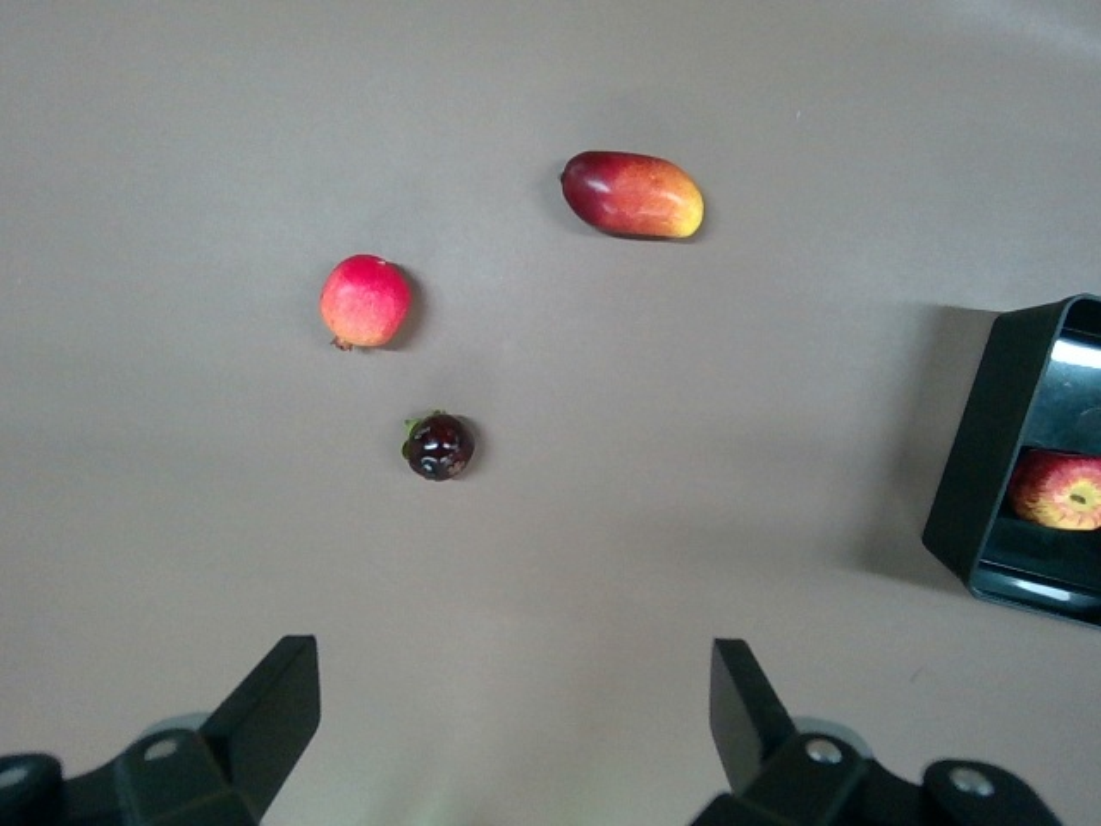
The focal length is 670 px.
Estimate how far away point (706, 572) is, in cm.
63.9
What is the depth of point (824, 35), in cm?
56.6
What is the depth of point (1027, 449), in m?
0.591
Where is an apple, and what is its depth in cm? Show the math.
Position in the image: (1058, 491)
Opposite edges: (1052, 527), (1059, 453)
Apparent size = sqrt((1059 - 1052)^2 + (527 - 453)^2) = 74 px
Actual size: about 6.2 cm
Depth = focal length * actual size / apparent size = 670 * 6.2 / 74 = 56.1 cm
